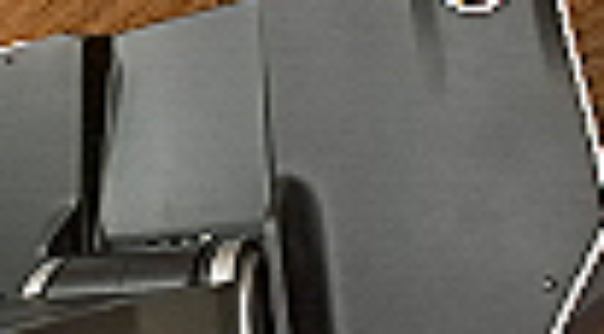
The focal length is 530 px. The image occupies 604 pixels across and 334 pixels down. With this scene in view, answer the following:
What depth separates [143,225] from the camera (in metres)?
0.487

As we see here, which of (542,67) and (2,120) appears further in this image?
(2,120)

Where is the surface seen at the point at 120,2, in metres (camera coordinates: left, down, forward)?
(0.285, -0.258, 0.809)

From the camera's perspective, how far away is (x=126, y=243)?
1.585 ft

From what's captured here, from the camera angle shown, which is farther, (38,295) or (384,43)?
(384,43)

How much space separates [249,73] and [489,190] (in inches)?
9.32

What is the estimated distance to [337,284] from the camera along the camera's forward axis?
40.7 centimetres

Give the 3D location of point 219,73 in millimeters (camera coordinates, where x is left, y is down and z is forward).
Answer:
(81, -92, 513)

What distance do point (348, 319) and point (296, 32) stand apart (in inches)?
9.58

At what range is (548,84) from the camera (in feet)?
1.352

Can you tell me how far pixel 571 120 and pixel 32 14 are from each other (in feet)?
2.640

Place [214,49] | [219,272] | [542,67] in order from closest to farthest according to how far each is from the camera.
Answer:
1. [219,272]
2. [542,67]
3. [214,49]

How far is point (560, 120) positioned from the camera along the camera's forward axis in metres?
0.406

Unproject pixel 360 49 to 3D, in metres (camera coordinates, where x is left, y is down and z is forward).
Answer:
(-0.047, -0.097, 0.448)

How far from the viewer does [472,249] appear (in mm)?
398

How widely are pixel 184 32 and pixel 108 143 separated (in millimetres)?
137

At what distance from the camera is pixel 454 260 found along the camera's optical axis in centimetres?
39.8

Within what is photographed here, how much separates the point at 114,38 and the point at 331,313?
360 mm

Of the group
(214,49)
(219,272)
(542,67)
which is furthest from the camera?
(214,49)

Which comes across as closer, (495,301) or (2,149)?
(495,301)

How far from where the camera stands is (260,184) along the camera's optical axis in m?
0.481

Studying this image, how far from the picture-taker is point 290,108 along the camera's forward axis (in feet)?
1.474

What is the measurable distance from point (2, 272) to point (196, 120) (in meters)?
0.242
